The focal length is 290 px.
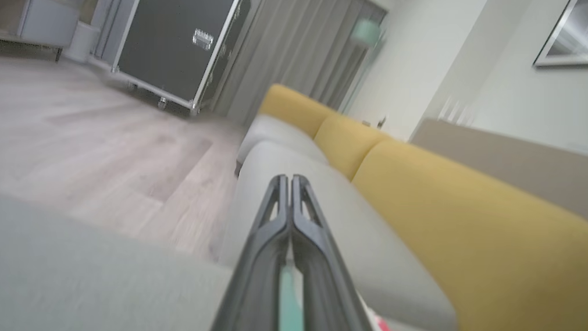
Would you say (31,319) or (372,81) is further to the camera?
(372,81)

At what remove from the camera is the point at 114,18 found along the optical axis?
117.92 inches

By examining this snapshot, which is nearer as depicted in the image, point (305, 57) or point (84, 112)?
point (84, 112)

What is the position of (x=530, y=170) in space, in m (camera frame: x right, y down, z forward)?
(0.893, 0.020, 1.067)

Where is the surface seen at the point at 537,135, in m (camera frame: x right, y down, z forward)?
(1.190, -0.148, 1.376)

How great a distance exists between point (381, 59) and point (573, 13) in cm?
176.9

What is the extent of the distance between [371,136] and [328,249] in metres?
1.766

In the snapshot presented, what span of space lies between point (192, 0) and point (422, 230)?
7.555 ft

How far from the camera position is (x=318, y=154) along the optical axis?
1.953 metres

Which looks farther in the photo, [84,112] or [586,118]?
[84,112]

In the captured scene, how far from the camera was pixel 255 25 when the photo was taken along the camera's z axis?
10.939 feet

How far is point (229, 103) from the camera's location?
3.534m

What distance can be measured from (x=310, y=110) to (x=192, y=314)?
261.2 cm

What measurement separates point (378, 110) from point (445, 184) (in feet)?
5.432

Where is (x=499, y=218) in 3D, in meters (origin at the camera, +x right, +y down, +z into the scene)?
(0.558, 0.144, 0.771)

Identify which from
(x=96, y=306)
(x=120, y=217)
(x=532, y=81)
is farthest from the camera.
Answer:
(x=532, y=81)

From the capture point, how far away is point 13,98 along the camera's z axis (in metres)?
1.327

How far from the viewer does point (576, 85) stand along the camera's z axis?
50.54 inches

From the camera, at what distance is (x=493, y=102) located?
1716mm

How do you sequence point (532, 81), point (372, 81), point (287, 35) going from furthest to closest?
point (287, 35) > point (372, 81) > point (532, 81)

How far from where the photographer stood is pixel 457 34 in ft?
6.139

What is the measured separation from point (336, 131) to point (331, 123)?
0.242m

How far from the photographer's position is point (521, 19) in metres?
1.767
